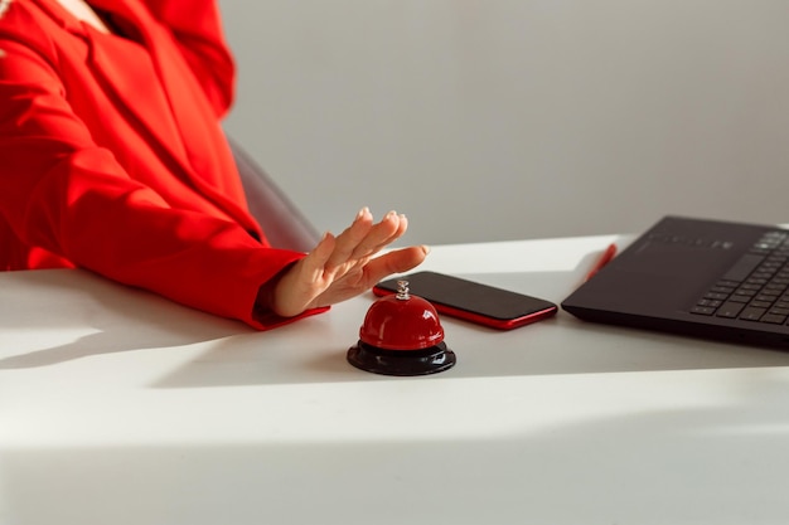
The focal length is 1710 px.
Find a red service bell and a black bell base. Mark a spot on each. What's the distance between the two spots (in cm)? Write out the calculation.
Red service bell: at (401, 338), depth ≈ 128.4 cm
Black bell base: at (401, 360), depth ≈ 128.3 cm
Gap across the image ≈ 1.7 cm
Depth gap = 128.4 − 128.3 = 0.1 cm
Straight-line distance = √(gap across the image² + depth gap²) = √(1.7² + 0.1²) = 1.7 cm
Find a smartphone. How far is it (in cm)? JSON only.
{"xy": [473, 300], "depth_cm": 143.2}
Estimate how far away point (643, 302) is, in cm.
140.4
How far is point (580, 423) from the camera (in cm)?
117.8
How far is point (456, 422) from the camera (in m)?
1.178
